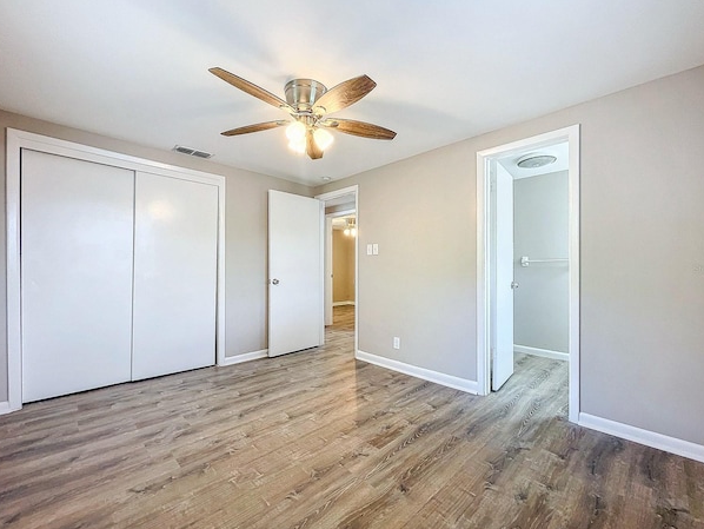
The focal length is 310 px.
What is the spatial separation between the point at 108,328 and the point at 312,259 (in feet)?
7.60

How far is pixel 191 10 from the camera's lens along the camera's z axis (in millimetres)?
1489

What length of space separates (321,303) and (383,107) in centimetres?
283

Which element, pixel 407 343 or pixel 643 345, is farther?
pixel 407 343

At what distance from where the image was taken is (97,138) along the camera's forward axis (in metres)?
2.91

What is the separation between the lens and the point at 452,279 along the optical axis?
9.75 ft

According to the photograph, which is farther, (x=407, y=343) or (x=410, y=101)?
(x=407, y=343)

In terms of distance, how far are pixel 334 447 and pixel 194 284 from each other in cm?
241

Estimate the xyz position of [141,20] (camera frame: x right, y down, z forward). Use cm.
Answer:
(-102, -119, 156)

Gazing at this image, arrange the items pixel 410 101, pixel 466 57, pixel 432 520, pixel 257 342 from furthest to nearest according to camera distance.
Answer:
pixel 257 342 → pixel 410 101 → pixel 466 57 → pixel 432 520

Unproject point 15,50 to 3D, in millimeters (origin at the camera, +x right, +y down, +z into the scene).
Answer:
(-1843, -1175, 1784)

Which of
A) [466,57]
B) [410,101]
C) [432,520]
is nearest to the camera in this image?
[432,520]

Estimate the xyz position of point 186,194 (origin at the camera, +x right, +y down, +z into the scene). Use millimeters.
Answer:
(-1784, -748, 3433)

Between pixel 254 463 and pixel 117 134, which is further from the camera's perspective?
pixel 117 134

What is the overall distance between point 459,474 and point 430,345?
4.93ft

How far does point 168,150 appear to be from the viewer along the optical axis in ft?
10.8

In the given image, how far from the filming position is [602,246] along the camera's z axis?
6.92ft

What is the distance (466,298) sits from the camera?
2861 millimetres

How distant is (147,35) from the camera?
166cm

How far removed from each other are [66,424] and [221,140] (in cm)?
257

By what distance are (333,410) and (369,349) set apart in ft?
4.40

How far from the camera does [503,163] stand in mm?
3454

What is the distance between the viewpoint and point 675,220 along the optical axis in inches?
72.9
